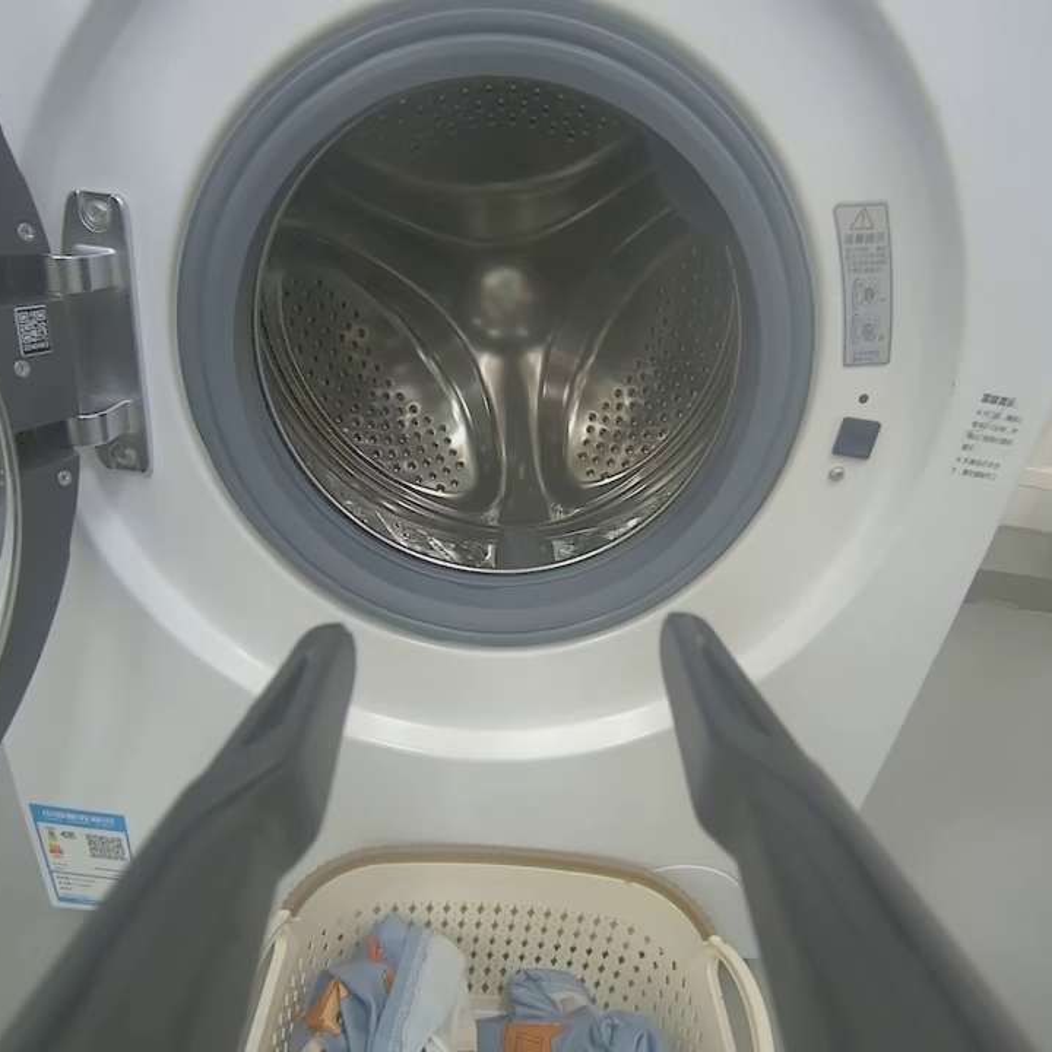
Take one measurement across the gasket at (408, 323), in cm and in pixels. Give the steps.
Real size ≈ 33.0 cm
Edges: (176, 323), (816, 323)
Size in pixels = 816 − 176 = 640 px
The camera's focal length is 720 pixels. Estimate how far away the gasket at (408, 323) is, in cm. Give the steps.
Distance = focal length × real size / size in pixels = 720 × 33.0 / 640 = 37.1 cm
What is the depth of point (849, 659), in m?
0.45
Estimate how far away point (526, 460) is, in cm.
43.9
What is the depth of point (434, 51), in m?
0.32
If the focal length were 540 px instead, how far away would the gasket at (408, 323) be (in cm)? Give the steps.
Distance = focal length × real size / size in pixels = 540 × 33.0 / 640 = 27.8 cm
